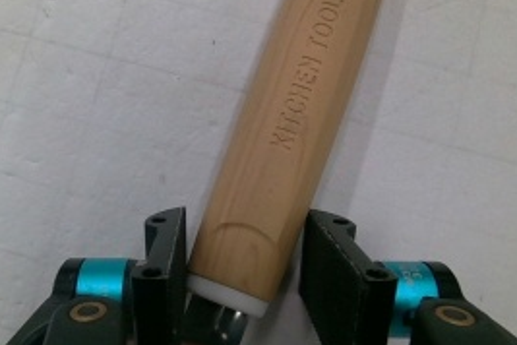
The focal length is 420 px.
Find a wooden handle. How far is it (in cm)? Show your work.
Pixel: (295, 105)
Edges: (236, 124), (326, 156)
Size in the image = sqrt((326 - 236)^2 + (156 - 124)^2) = 96 px
Physical size: about 2.2 cm
Depth = focal length * physical size / size in the image = 420 * 2.2 / 96 = 9.6 cm
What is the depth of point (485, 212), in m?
0.11
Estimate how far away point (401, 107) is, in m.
0.11
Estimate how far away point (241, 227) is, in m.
0.09
